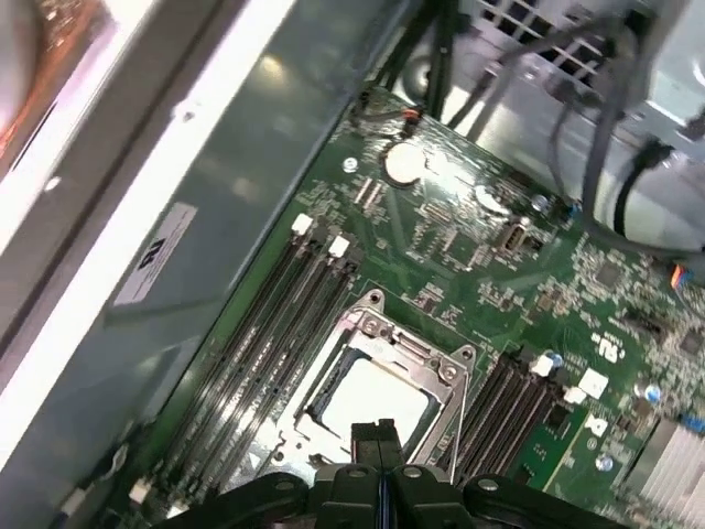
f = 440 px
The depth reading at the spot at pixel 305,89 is 15 cm.
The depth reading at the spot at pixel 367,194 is 23 cm.
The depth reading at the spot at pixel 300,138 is 18 cm.
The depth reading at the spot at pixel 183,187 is 8 cm.
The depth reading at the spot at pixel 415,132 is 23 cm.
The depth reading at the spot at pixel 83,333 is 7 cm.
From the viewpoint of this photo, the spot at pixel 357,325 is 22 cm away.
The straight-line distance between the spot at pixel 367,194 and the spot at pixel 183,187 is 16 cm.
